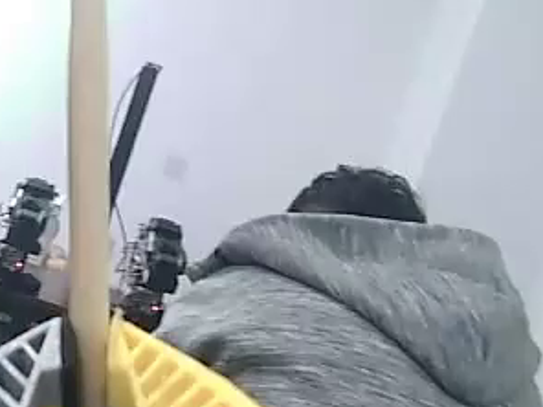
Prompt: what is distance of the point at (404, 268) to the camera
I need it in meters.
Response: 0.883

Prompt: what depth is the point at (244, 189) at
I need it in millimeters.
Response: 2149

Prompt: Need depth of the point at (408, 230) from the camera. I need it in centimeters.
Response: 90.9

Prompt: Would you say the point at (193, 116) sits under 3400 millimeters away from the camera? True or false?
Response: True.

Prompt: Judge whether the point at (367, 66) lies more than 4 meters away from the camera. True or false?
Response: False.

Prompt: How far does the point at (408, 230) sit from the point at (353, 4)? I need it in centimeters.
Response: 135.2

